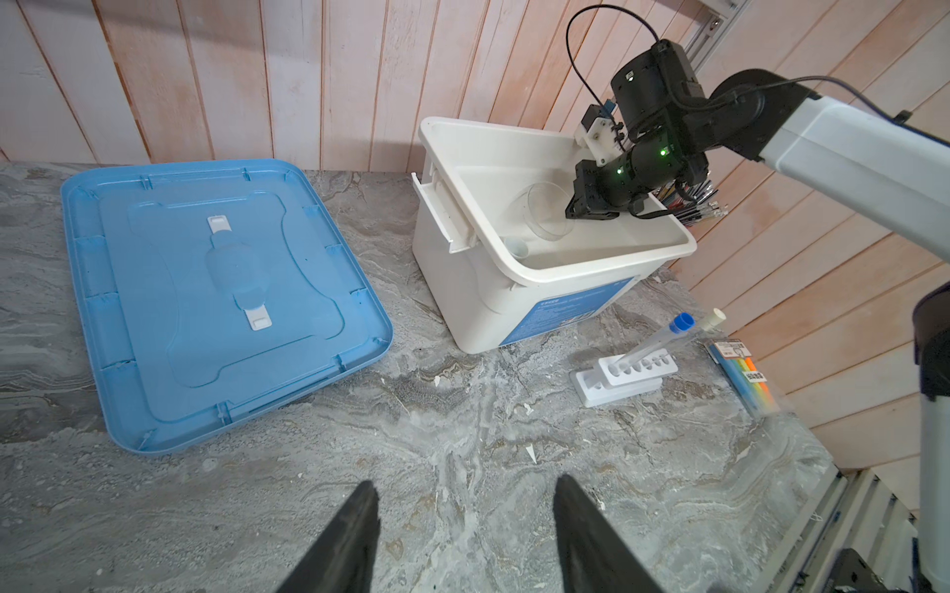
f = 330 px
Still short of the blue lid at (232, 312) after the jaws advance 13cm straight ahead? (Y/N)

Y

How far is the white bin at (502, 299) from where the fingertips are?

roughly 23.4cm

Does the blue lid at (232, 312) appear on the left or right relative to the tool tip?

left

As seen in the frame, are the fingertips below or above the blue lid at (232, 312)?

below

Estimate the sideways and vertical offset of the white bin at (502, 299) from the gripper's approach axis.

3.9cm to the right, 5.0cm down

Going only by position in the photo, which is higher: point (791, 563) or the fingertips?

the fingertips

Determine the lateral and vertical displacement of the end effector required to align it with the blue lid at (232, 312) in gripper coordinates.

23.8cm to the left, 7.3cm down

